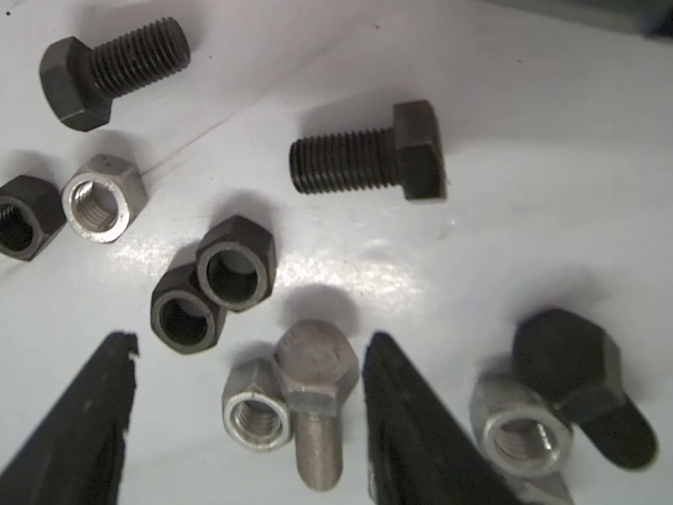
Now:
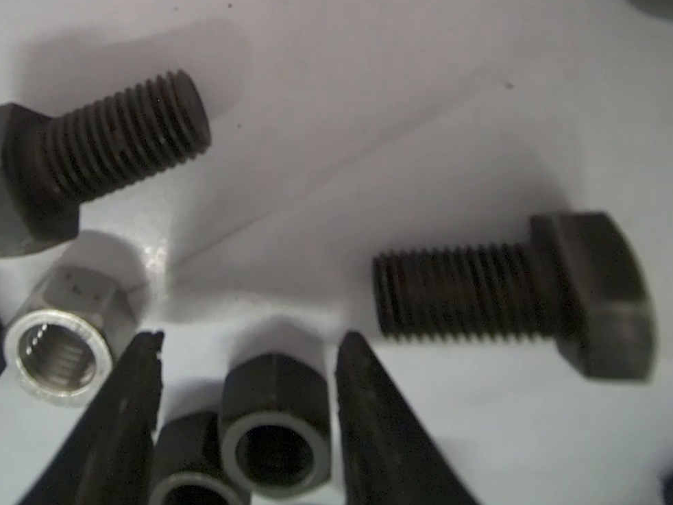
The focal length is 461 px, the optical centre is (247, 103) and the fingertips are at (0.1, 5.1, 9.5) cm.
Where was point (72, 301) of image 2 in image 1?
[105, 169]
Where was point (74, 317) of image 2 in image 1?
[106, 178]
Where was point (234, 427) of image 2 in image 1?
[204, 254]
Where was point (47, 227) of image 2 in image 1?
[93, 108]
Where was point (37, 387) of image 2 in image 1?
[83, 231]
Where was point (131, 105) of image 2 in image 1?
[140, 37]
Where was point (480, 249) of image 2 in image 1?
[359, 133]
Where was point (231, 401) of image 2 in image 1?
[205, 242]
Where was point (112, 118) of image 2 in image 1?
[129, 44]
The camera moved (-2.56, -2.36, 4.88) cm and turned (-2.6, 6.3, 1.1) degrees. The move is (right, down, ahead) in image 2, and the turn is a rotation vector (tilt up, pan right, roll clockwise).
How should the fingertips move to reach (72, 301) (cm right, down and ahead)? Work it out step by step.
Same point in image 1: (105, 169)
Lens distortion: small
Without the rotation = (105, 169) rotated by (2.6, -6.3, -1.1) degrees = (49, 153)
Disparity in y = 153 - 301 = -148 px
Pixels from centre = 153 - 103 = 50 px
Depth = (focal length * move down - pixels from centre * move ahead) / disparity = (461 * (-2.36) - 50 * 4.88) / (-148) = (-1087.96 - 244) / (-148) = -1331.96 / (-148) = 9.0 cm
Right of the camera ≈ -3.4 cm
Down from the camera ≈ 3.6 cm
Offset = (right, down, depth) - fingertips = (-3.4, 3.6, 9.0) - (0.1, 5.1, 9.5) = (-3.5, -1.5, -0.5) cm
Between the fingers? maybe
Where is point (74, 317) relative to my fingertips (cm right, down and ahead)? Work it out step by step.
Same point in image 1: (106, 178)
Lens distortion: small
Without the rotation = (106, 178) rotated by (2.6, -6.3, -1.1) degrees = (51, 163)
Disparity in y = 163 - 317 = -154 px
Pixels from centre = 163 - 103 = 60 px
Depth = (focal length * move down - pixels from centre * move ahead) / disparity = (461 * (-2.36) - 60 * 4.88) / (-154) = (-1087.96 - 292.8) / (-154) = -1380.76 / (-154) = 9.0 cm
Right of the camera ≈ -3.4 cm
Down from the camera ≈ 3.9 cm
Offset = (right, down, depth) - fingertips = (-3.4, 3.9, 9.0) - (0.1, 5.1, 9.5) = (-3.5, -1.2, -0.5) cm
Between the fingers? maybe
